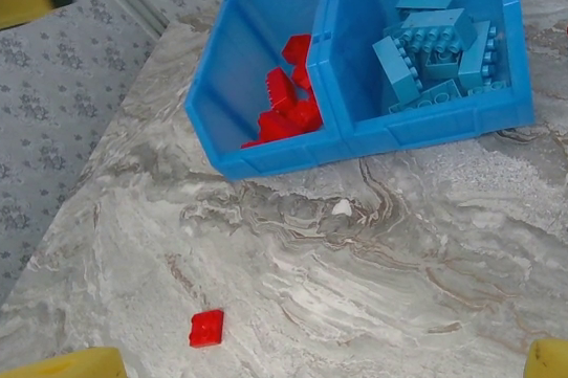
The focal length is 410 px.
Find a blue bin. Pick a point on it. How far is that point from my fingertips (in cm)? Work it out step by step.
Where the fingertips would meet: pixel (325, 362), depth ≈ 9.3 cm
Blue bin: pixel (424, 128), depth ≈ 34.1 cm
Ahead = object depth - fingertip depth = 34.1 - 9.3 = 24.8 cm
Right of the fingertips ≈ 8.6 cm
Down from the fingertips ≈ -10.2 cm
Straight-line distance = √(ahead² + right² + down²) = √(24.8² + 8.6² + (-10.2)²) = 28.2 cm
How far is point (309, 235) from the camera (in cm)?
39.9
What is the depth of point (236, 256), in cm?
43.1
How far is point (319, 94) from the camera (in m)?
0.349
